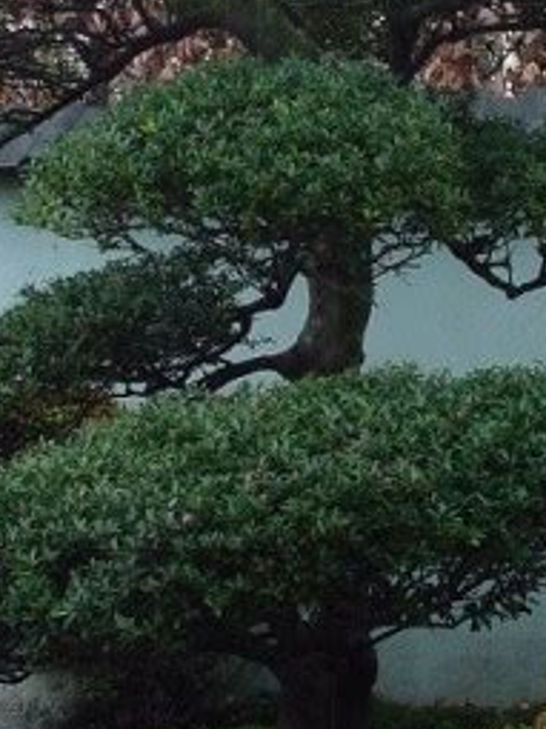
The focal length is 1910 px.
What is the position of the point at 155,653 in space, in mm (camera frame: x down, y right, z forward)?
(534, -218, 3610)

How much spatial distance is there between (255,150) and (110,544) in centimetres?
94

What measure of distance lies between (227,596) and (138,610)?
16 centimetres

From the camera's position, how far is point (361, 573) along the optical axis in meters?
3.63

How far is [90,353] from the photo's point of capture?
464 cm

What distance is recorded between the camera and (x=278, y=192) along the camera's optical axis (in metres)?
3.90

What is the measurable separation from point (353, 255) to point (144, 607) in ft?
3.78

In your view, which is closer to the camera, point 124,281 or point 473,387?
point 473,387

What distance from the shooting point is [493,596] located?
12.6ft

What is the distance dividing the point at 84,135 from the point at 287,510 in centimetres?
116

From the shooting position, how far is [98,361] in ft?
15.3

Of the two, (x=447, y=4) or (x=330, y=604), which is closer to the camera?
(x=330, y=604)

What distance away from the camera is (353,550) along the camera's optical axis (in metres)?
3.57

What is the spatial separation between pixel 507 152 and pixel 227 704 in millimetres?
2257

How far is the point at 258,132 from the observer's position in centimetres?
398

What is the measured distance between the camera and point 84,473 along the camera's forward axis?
3.67 meters

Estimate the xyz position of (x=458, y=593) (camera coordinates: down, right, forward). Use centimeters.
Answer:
(45, 36, 381)

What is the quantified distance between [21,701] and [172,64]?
321 centimetres

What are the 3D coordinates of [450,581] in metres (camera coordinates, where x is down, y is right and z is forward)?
(0.42, 0.34, 3.76)

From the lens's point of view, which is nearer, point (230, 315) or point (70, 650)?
point (70, 650)

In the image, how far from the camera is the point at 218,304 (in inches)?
187
